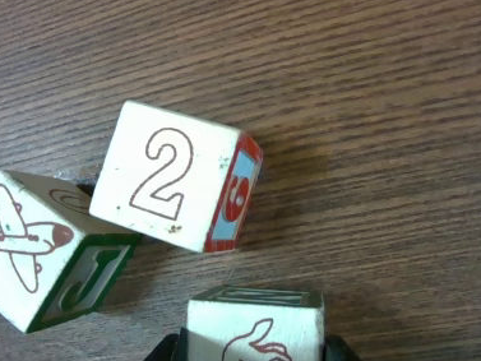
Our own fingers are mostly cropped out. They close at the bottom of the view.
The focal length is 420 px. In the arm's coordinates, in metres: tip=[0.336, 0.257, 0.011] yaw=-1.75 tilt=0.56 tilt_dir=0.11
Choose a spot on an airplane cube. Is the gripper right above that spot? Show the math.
Airplane cube: at (38, 255)
Where the gripper would land: (254, 354)
Gap right in the image ≈ -0.052 m
Gap up in the image ≈ 0.022 m
Image right, in the arm's axes = (cos(yaw), sin(yaw)) = (cos(-1.75), sin(-1.75)) = (-0.178, -0.984)
Image up, in the arm's axes = (-sin(yaw), cos(yaw)) = (0.984, -0.178)
Move = gap right × image right + gap up × image up = -0.052 × (-0.178, -0.984) + 0.022 × (0.984, -0.178) = (0.031, 0.047) m
Goal = tip + move = (0.336, 0.257) + (0.031, 0.047) = (0.367, 0.304) m
Length of the move = √(0.031² + 0.047²) = 0.056 m
Lined up (within 0.02 m)? 0.056 ≥ 0.02, so no
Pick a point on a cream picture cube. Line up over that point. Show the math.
Cream picture cube: at (254, 325)
Where the gripper would land: (254, 354)
Gap right in the image ≈ 0.002 m
Gap up in the image ≈ 0.008 m
Image right, in the arm's axes = (cos(yaw), sin(yaw)) = (cos(-1.75), sin(-1.75)) = (-0.178, -0.984)
Image up, in the arm's axes = (-sin(yaw), cos(yaw)) = (0.984, -0.178)
Move = gap right × image right + gap up × image up = 0.002 × (-0.178, -0.984) + 0.008 × (0.984, -0.178) = (0.008, -0.003) m
Goal = tip + move = (0.336, 0.257) + (0.008, -0.003) = (0.344, 0.254) m
Length of the move = √(0.008² + (-0.003)²) = 0.009 m
Lined up to begin with (within 0.02 m)? 0.009 < 0.02, so yes
